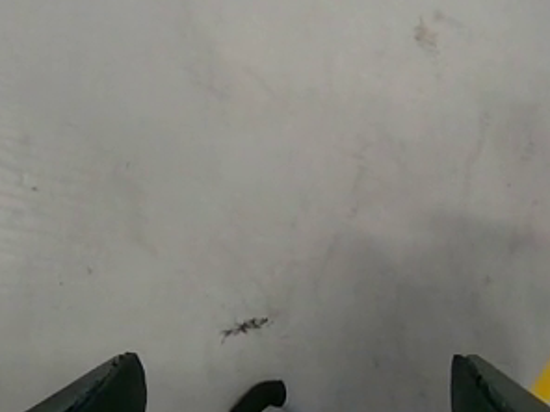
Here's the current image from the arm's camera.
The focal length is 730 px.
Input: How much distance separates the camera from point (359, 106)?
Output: ~0.345 m
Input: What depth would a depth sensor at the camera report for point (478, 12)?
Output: ~0.391 m
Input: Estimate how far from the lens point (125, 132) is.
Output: ~0.284 m
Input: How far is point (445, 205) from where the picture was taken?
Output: ~0.371 m
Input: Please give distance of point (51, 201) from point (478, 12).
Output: ~0.246 m
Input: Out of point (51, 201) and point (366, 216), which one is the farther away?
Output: point (366, 216)
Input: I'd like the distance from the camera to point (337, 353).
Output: ~0.330 m
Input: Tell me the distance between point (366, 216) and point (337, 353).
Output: ~0.066 m
